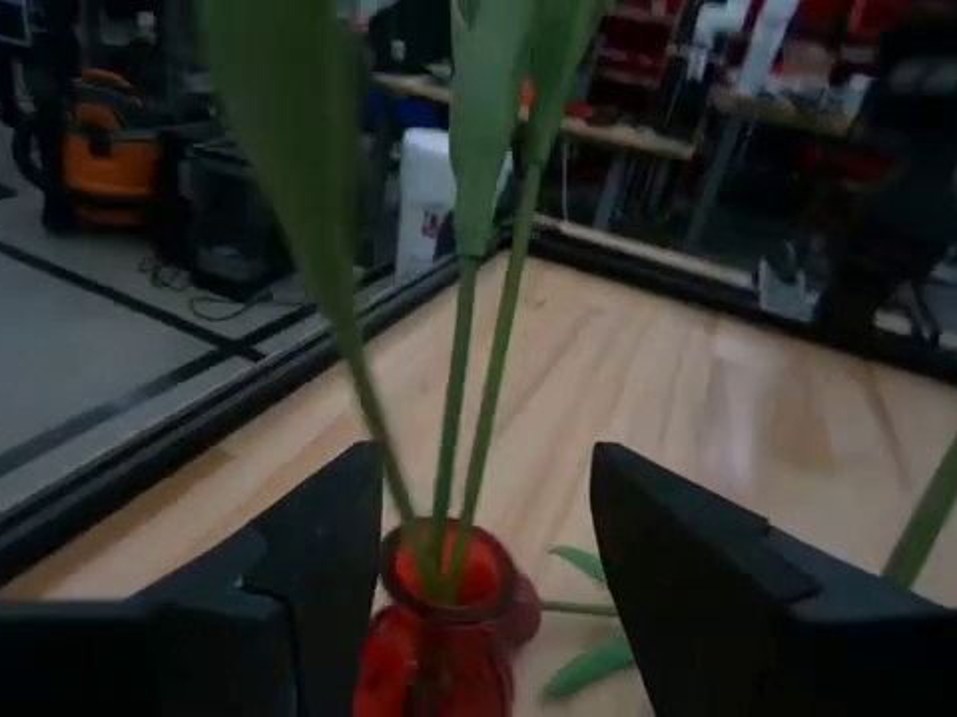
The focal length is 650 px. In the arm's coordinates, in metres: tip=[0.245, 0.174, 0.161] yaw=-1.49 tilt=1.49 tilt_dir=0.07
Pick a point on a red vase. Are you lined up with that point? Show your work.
Red vase: pixel (443, 618)
Going straight down, the gripper lands: below the image
Offset right in the image ≈ 0.002 m
Offset up in the image ≈ 0.037 m
Image right, in the arm's axes = (cos(yaw), sin(yaw)) = (cos(-1.49), sin(-1.49)) = (0.081, -0.997)
Image up, in the arm's axes = (-sin(yaw), cos(yaw)) = (0.997, 0.081)
Move = offset right × image right + offset up × image up = 0.002 × (0.081, -0.997) + 0.037 × (0.997, 0.081) = (0.037, 0.001) m
Target = tip + move = (0.245, 0.174) + (0.037, 0.001) = (0.282, 0.175) m
Distance to move = √(0.037² + 0.001²) = 0.037 m
Lined up (within 0.02 m)? 0.037 ≥ 0.02, so no
